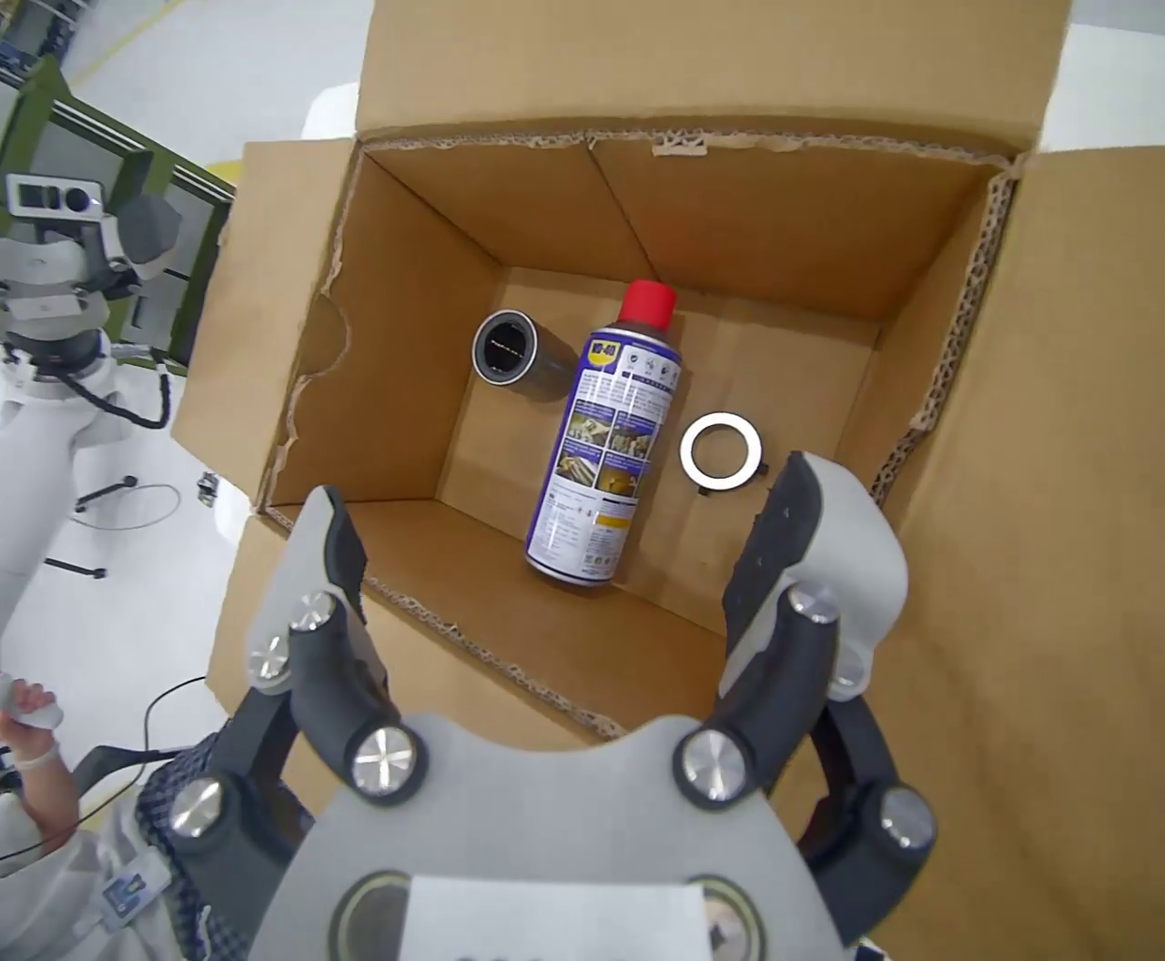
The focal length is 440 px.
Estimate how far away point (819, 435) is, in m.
0.268
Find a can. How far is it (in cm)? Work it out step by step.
Pixel: (605, 427)
Edge pixels: (564, 584), (656, 282)
Size in pixels = sqrt((656 - 564)^2 + (584 - 282)^2) = 316 px
Actual size: about 20.0 cm
Distance = focal length * actual size / size in pixels = 440 * 20.0 / 316 = 27.8 cm
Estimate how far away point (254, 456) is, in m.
0.267
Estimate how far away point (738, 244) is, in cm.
22.0
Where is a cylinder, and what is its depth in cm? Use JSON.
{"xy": [508, 346], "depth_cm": 30.2}
